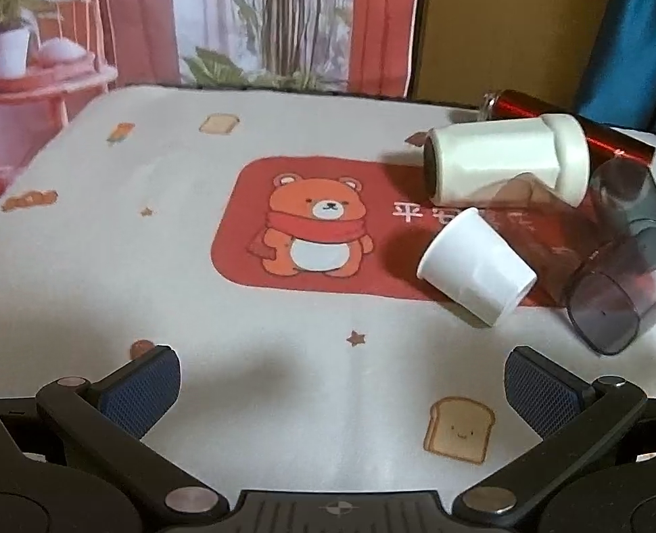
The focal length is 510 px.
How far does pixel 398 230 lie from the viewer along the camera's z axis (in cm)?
41.4

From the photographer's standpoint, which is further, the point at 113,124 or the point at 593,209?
the point at 113,124

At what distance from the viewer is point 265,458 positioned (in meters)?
0.270

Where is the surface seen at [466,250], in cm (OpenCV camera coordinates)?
(9.1, -1.0, 32.4)

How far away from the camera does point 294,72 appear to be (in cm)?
77.0

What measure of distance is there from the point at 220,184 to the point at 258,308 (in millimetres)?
153

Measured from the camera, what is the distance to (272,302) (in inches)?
13.90

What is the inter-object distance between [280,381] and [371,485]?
0.087 metres

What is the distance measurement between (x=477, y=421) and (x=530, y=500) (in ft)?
0.806

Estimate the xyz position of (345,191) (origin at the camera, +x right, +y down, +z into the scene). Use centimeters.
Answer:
(1.6, -6.8, 45.2)

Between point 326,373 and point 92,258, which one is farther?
point 92,258

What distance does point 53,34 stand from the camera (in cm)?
66.0

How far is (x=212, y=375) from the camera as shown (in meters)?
0.307

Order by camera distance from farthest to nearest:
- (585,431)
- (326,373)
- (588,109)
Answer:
(588,109) → (326,373) → (585,431)

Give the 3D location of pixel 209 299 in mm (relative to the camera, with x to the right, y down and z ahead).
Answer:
(-84, 24, 352)

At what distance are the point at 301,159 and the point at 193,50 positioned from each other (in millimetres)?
387

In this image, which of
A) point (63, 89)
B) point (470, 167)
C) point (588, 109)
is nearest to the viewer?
point (470, 167)

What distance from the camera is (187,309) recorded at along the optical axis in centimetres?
34.4

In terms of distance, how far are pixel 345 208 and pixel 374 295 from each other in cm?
10.1

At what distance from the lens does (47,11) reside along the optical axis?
0.633m

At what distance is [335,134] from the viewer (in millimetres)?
523

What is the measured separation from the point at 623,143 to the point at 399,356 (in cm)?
32.9

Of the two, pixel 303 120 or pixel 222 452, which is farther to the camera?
pixel 303 120
